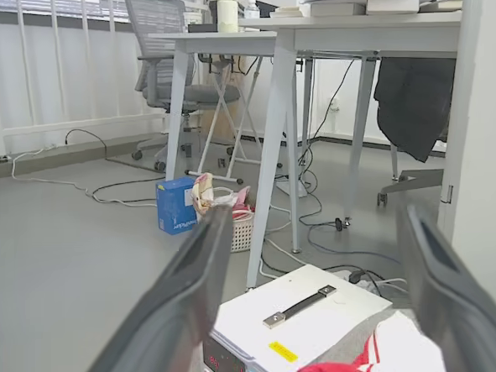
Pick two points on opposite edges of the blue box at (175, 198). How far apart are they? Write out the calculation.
True size ≈ 21.9 cm
Edges: (174, 179), (177, 232)
Size in pixels = √((177 − 174)² + (232 − 179)²) = 53 px
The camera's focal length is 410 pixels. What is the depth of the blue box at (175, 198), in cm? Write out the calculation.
Distance = focal length × true size / size in pixels = 410 × 21.9 / 53 = 169.4 cm
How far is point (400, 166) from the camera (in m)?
2.734
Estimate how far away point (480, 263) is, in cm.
72.3
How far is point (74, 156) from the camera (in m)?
2.734
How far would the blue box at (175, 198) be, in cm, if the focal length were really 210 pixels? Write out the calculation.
Distance = focal length × true size / size in pixels = 210 × 21.9 / 53 = 86.8 cm
